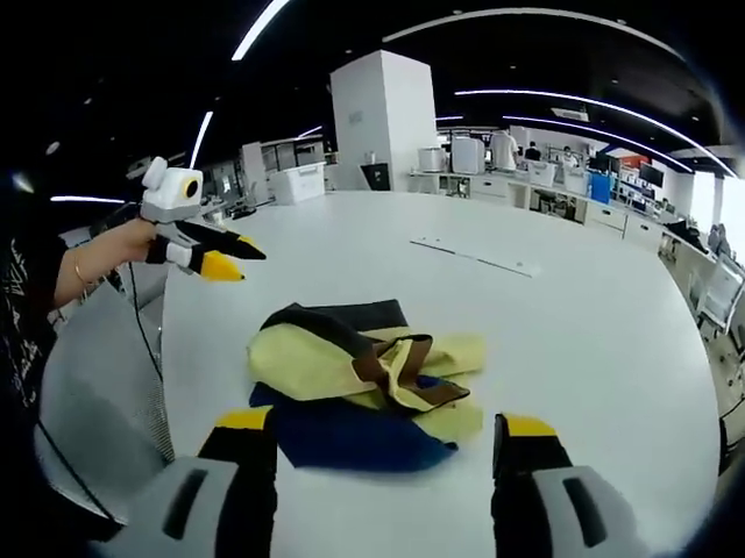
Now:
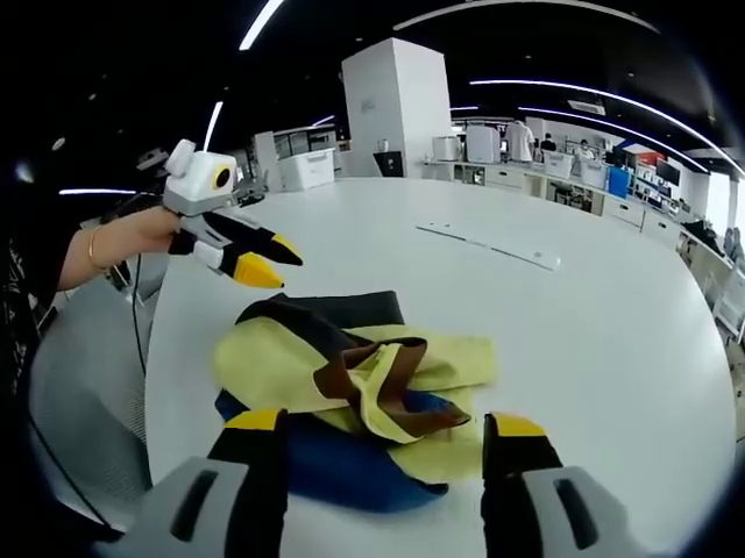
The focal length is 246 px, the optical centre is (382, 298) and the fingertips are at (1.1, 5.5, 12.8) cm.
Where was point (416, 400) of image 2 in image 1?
[427, 382]
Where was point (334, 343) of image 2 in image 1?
[355, 342]
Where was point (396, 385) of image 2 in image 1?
[410, 371]
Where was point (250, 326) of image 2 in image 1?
[277, 331]
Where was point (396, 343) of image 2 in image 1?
[409, 339]
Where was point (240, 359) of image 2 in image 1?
[274, 358]
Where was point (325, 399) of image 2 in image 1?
[360, 382]
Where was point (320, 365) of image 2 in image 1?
[350, 358]
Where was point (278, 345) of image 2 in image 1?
[307, 345]
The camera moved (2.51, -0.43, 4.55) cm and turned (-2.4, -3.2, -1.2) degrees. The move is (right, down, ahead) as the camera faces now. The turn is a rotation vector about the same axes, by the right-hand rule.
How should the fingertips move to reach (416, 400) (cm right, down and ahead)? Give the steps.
In image 1: (427, 382)
Lens distortion: too large to triangulate
Depth by eye ≈ 15.1 cm
Right of the camera ≈ 2.3 cm
Down from the camera ≈ 6.8 cm
Offset = (right, down, depth) − fingertips = (2.3, 6.8, 15.1) − (1.1, 5.5, 12.8) = (1.2, 1.3, 2.3) cm
Between the fingers? no
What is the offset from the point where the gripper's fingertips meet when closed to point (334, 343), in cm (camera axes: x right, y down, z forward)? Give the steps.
In image 1: (355, 342)
Lens distortion: small
Without the rotation = (355, 342) rotated by (2.4, 3.2, 1.2) degrees = (368, 331)
Parallax in x = 368 − 334 = 34 px
Pixels from centre = 368 − 382 = -14 px
Depth = (focal length × move right − pixels from centre × move ahead) / parallax = (246 × 2.51 − (-14) × 4.55) / 34 = (617.46 − (-63.7)) / 34 = 681.16 / 34 = 20.0 cm
Right of the camera ≈ -4.0 cm
Down from the camera ≈ 3.8 cm
Offset = (right, down, depth) − fingertips = (-4.0, 3.8, 20.0) − (1.1, 5.5, 12.8) = (-5.1, -1.7, 7.2) cm
Between the fingers? no
